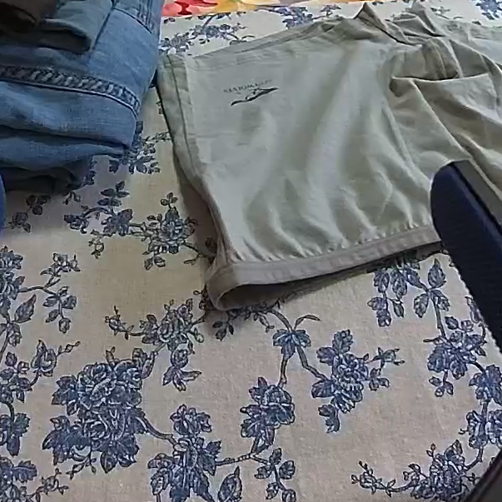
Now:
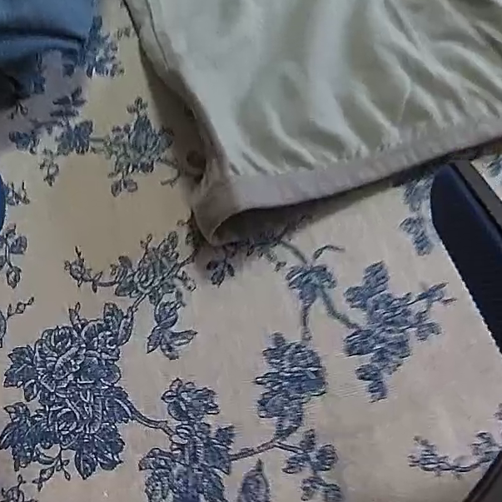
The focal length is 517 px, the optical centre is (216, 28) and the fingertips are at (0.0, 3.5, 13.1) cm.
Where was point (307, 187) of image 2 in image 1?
[295, 271]
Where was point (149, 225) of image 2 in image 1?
[172, 292]
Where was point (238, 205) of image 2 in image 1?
[237, 282]
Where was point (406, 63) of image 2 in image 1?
[391, 172]
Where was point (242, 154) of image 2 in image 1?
[246, 244]
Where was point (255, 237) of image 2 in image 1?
[252, 306]
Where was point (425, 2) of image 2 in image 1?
[417, 115]
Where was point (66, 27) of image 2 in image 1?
[114, 137]
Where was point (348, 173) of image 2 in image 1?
[329, 261]
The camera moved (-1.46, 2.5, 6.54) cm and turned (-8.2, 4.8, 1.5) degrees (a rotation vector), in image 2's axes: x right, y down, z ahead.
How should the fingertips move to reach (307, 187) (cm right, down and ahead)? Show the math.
Same point in image 1: (295, 271)
Lens distortion: too large to triangulate
Depth by eye ≈ 20.5 cm
Right of the camera ≈ 3.8 cm
Down from the camera ≈ 6.6 cm
Offset = (right, down, depth) - fingertips = (3.8, 6.6, 20.5) - (0.0, 3.5, 13.1) = (3.8, 3.1, 7.4) cm
Is that point where the fingertips would close? no
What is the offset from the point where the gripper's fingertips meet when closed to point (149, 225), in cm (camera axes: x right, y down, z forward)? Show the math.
Same point in image 1: (172, 292)
Lens distortion: too large to triangulate
Depth by eye ≈ 20.4 cm
Right of the camera ≈ -2.8 cm
Down from the camera ≈ 8.2 cm
Offset = (right, down, depth) - fingertips = (-2.8, 8.2, 20.4) - (0.0, 3.5, 13.1) = (-2.8, 4.7, 7.3) cm
Is that point where the fingertips would close? no
